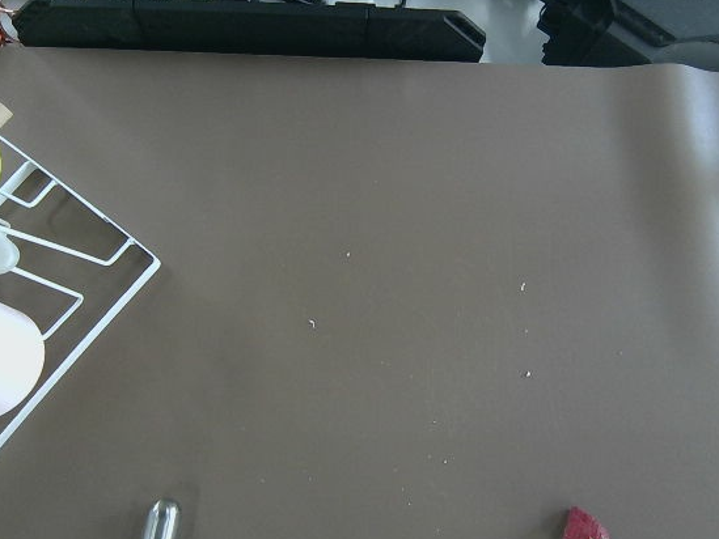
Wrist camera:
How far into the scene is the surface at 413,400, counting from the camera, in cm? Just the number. 47.7
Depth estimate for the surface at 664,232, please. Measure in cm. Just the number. 52.0
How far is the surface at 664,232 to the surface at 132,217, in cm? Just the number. 44.5
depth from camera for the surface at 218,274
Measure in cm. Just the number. 48.6
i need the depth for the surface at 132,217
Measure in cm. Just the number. 49.0
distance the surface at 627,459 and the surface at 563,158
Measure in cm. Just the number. 25.5
